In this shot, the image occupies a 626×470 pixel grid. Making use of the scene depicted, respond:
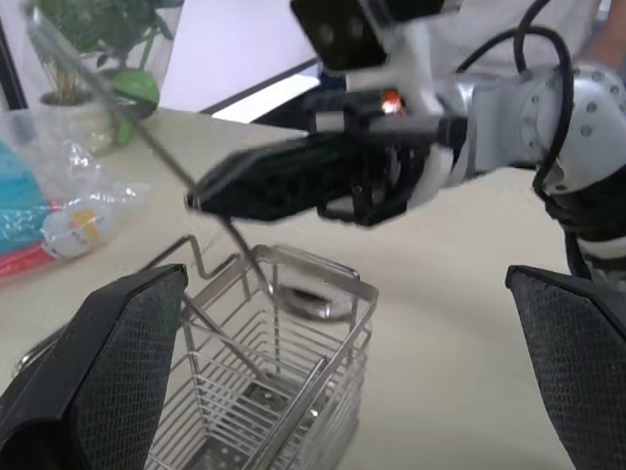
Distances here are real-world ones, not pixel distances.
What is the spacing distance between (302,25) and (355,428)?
0.267 m

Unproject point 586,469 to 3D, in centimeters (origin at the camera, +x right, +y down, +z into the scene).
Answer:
(4.4, 3.8, 7.5)

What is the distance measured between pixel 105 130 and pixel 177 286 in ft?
2.286

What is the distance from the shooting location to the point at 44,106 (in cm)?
67.7

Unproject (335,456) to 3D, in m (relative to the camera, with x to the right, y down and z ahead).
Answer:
(0.015, 0.149, 0.313)

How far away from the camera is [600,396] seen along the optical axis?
0.071 m

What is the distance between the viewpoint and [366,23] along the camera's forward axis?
19.5 centimetres

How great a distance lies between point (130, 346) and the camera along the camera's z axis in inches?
2.82

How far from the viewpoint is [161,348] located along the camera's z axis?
0.085 metres

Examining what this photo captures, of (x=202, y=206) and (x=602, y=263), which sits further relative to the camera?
(x=602, y=263)

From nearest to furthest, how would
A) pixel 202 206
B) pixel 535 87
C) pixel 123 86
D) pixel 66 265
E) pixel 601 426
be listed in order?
pixel 601 426 < pixel 202 206 < pixel 535 87 < pixel 66 265 < pixel 123 86

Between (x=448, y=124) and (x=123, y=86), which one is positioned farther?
(x=123, y=86)

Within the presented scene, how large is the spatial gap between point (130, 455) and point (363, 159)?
0.545 ft

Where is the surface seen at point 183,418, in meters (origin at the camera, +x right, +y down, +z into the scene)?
(-0.087, 0.123, 0.310)

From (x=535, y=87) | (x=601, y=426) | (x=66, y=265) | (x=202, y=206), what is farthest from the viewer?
(x=66, y=265)

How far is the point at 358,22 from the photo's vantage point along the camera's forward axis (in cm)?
19.6

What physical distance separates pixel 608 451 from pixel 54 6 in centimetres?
73.6

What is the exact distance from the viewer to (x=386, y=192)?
0.224 metres

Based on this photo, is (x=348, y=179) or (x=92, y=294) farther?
(x=348, y=179)

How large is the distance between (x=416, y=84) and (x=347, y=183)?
0.054 metres

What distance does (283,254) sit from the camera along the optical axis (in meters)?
0.271

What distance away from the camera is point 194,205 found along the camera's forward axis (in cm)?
17.9

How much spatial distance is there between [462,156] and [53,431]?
0.225m
